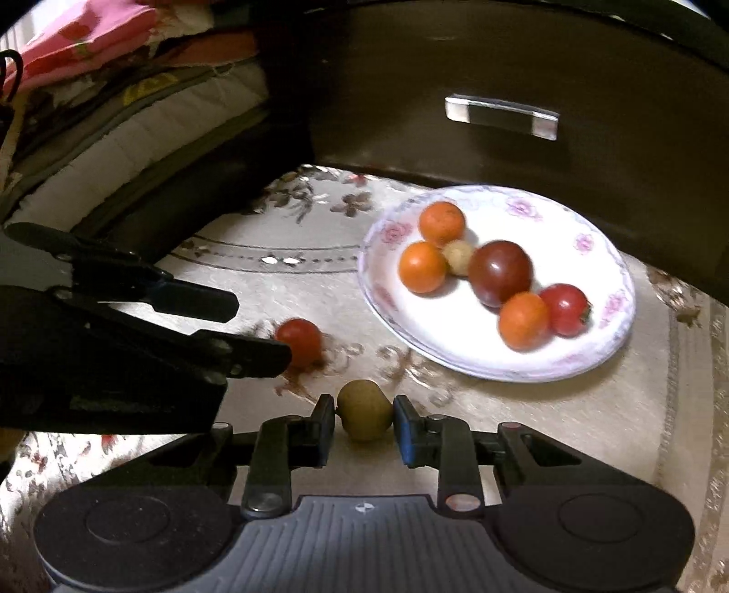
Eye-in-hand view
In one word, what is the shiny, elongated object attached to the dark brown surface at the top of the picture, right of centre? Handle
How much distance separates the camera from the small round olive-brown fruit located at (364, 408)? roughly 5 inches
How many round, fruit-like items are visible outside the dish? Two items
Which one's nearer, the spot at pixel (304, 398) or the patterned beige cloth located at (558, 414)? the patterned beige cloth located at (558, 414)
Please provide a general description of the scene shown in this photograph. A table covered with a patterned beige cloth holds a white dish with a floral rim, which contains round, fruit-like items in orange, red and brown tones. Black gripper parts extend into view from the left and the bottom, and similar round items are outside the dish. A dark brown surface stands behind the table, and folded fabrics are stacked at the upper left.
